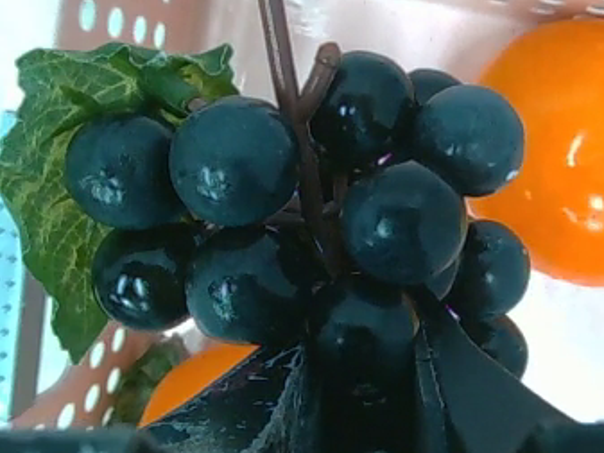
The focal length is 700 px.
Length of the straight line joining the dark grapes at pixel (341, 213) and point (504, 203) in centimeters? Leave out the unit. Answer: 11.0
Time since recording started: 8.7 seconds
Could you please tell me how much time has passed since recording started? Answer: It has been 8.7 seconds since recording started.
Which of point (504, 203) or point (282, 323) is the shorter distance from the camera? Answer: point (282, 323)
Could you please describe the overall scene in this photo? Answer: A bunch of dark, glossy grapes with a brown stem and a green leaf is seen up close, with dark gripper fingers at the bottom edge. Shiny orange objects lie nearby, and a pinkish surface with rows of holes, like the side of a plastic basket, is visible around them.
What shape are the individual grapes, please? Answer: Round, like small balls
For this image, determine the depth of the dark grapes at pixel (341, 213). (Unit: centimeters) Leave out the unit. Answer: 10.7
What is the Euclidean distance between point (486, 42) and point (314, 160) in centimeters? Leave out the unit. Answer: 14.6
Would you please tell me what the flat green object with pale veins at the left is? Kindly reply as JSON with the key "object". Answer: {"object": "leaf"}
